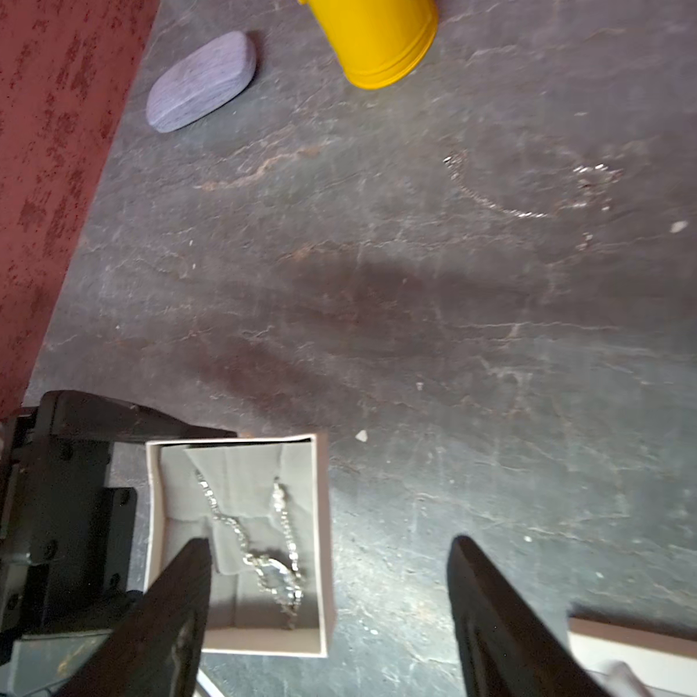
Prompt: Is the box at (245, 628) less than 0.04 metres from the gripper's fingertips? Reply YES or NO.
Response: NO

